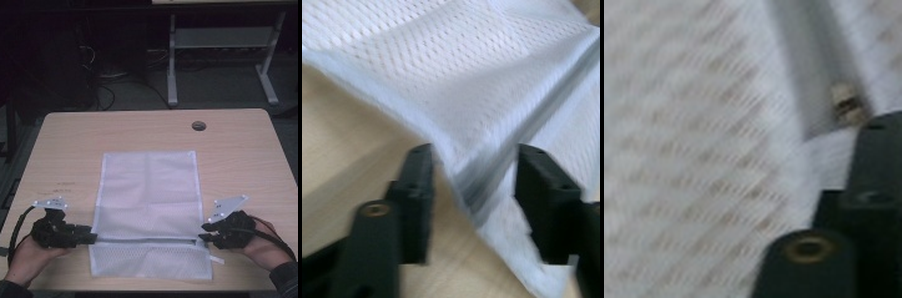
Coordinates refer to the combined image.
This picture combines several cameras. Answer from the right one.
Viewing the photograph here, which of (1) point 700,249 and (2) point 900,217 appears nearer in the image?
(2) point 900,217

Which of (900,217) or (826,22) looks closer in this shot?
(900,217)

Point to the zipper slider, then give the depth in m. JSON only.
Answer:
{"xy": [842, 103], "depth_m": 0.148}

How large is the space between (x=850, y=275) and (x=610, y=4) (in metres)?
0.124

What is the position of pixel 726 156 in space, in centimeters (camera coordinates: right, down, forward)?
(-0.6, 0.2, 14.8)

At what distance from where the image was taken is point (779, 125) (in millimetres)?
146

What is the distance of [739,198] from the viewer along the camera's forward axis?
14.4cm

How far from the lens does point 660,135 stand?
153 mm

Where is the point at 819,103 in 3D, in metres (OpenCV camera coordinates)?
(0.017, -0.011, 0.148)

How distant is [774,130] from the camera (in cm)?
14.6

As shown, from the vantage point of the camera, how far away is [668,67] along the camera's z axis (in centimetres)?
15.8

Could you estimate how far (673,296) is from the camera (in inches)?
5.63

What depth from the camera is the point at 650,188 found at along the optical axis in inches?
5.91

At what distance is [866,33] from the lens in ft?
0.493

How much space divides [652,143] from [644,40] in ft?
0.093
